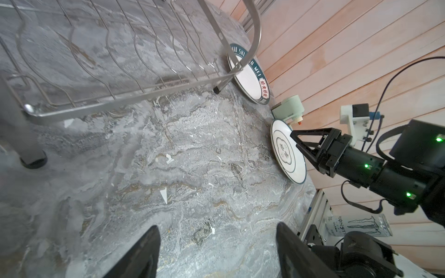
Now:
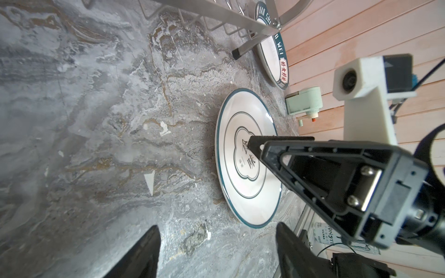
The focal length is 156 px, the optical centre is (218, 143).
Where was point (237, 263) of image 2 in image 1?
[242, 253]
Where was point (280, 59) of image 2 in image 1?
[259, 79]
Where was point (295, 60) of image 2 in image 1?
[275, 75]
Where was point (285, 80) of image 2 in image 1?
[266, 96]
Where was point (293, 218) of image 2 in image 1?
[298, 214]
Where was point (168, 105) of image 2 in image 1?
[170, 142]
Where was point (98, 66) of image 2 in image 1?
[125, 130]
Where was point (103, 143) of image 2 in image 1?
[133, 175]
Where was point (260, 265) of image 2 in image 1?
[266, 256]
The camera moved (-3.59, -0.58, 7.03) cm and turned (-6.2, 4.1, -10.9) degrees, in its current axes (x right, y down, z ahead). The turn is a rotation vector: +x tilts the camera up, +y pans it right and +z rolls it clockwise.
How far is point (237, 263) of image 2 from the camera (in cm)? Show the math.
Match in image 1: (242, 253)
Lens distortion: small, but non-square pixels can throw off triangulation
Estimated depth ≈ 21.2 cm
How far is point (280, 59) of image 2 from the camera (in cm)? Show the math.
Match in image 1: (259, 79)
Lens distortion: small, but non-square pixels can throw off triangulation
Estimated depth ≈ 46.4 cm
